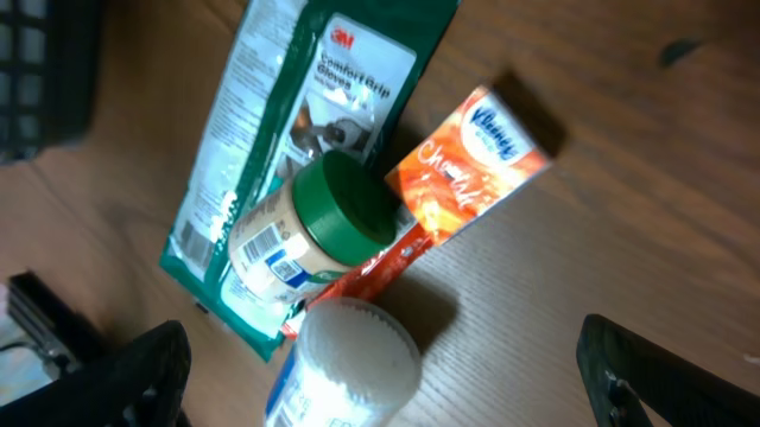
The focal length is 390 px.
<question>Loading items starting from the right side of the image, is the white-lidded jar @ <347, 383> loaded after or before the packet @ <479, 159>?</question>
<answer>after</answer>
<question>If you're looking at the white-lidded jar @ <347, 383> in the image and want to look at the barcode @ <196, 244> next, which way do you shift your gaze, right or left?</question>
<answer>left</answer>
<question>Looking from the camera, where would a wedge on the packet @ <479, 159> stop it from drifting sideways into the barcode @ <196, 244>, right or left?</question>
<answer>left</answer>
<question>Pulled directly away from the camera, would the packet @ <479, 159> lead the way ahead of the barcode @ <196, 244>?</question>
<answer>no</answer>
